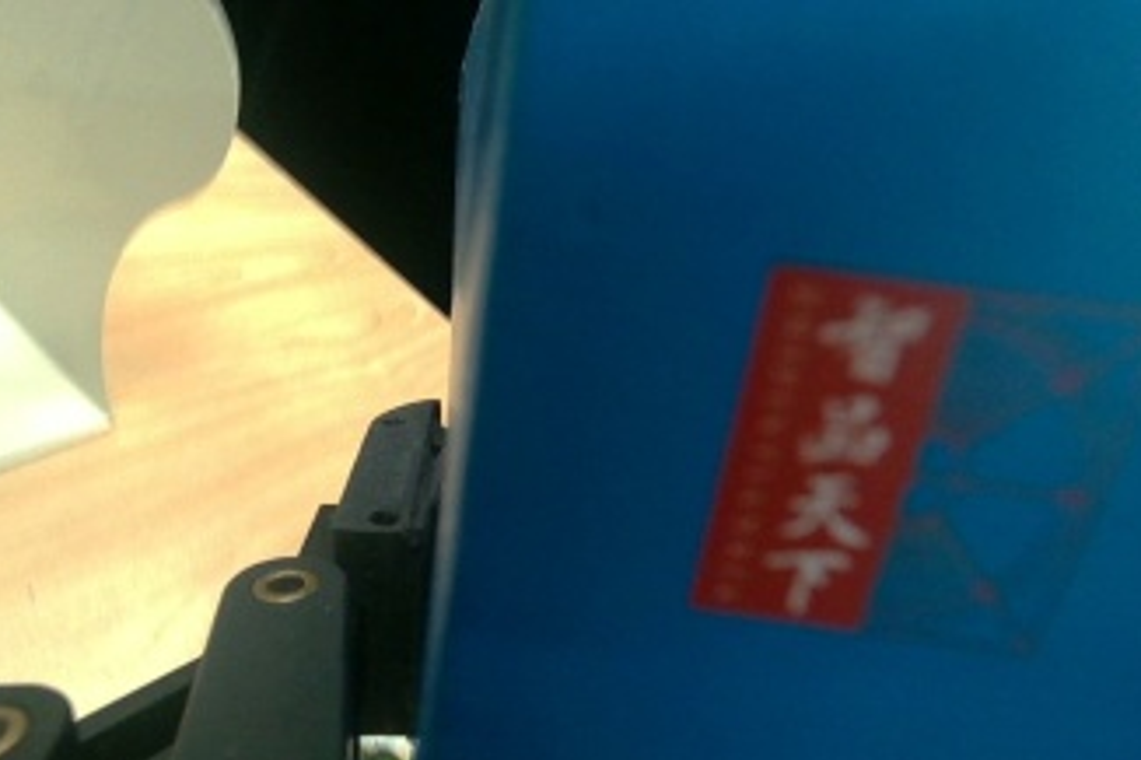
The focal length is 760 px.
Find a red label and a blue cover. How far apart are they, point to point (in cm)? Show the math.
Red label: at (859, 334), depth: about 4.8 cm
Blue cover: at (957, 148), depth: about 4.5 cm
Gap across the image: about 1.2 cm
Depth gap = 4.8 - 4.5 = 0.3 cm
Straight-line distance = sqrt(gap across the image^2 + depth gap^2) = sqrt(1.2^2 + 0.3^2) = 1.2 cm
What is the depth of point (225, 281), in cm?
44.2
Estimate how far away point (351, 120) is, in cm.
139.7
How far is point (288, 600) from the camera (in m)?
0.08
